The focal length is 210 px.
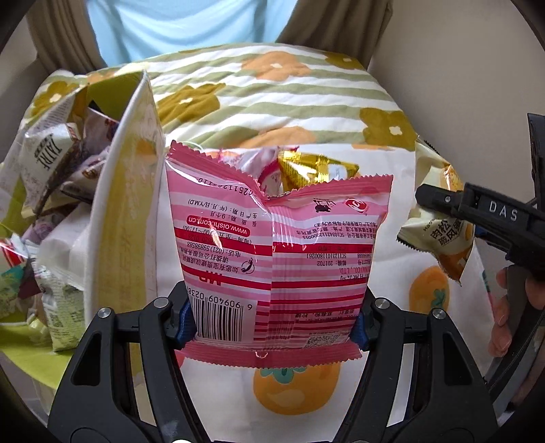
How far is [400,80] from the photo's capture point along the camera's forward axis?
2.581 feet

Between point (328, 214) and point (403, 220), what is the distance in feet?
0.666

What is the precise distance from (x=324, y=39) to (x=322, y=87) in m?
0.598

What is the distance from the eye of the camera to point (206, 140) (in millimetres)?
498

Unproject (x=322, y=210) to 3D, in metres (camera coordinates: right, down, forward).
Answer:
(0.021, 0.000, 0.086)

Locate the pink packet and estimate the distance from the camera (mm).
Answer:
[275,258], 73 mm

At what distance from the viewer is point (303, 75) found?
72.0 cm

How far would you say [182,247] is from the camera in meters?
0.072

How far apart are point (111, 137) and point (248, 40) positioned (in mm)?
1191

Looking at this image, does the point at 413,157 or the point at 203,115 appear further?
the point at 203,115

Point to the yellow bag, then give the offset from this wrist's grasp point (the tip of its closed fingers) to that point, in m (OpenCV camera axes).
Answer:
(126, 211), offset (-0.115, -0.034, 0.006)

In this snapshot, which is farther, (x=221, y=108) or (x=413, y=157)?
(x=221, y=108)

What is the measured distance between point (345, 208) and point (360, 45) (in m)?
1.387

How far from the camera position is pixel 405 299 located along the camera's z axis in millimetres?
195

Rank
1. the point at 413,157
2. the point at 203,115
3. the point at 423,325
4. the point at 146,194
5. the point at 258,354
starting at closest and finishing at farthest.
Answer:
the point at 423,325 → the point at 258,354 → the point at 146,194 → the point at 413,157 → the point at 203,115

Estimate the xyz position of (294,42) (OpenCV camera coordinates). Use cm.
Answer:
(12.6, -97.8, 93.2)

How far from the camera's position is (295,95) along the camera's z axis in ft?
2.112

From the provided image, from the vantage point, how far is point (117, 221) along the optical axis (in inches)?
4.72

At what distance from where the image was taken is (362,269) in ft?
0.253
